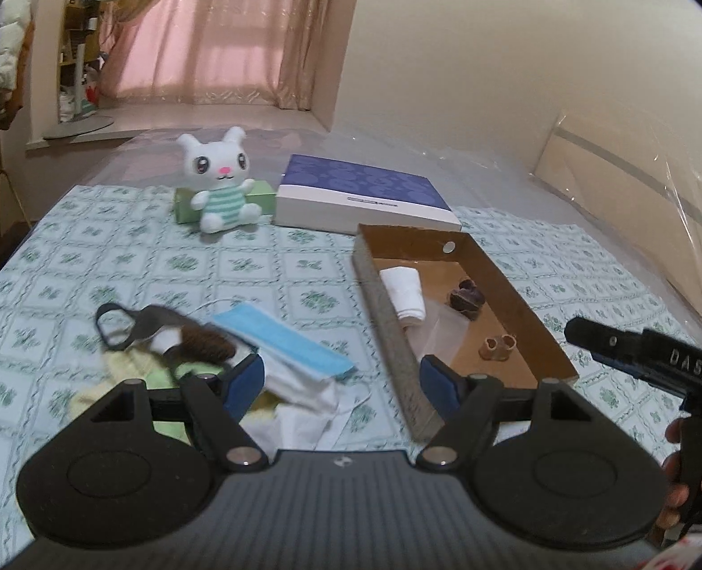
Looking through the camera, point x=221, y=425 is about 0.070 metres away.
Looking through the camera, point x=252, y=85 is about 1.708 metres away.
Looking through the camera, point x=237, y=124 is about 1.290 metres away.
Looking through the camera, point x=506, y=293 is about 0.477 metres away.
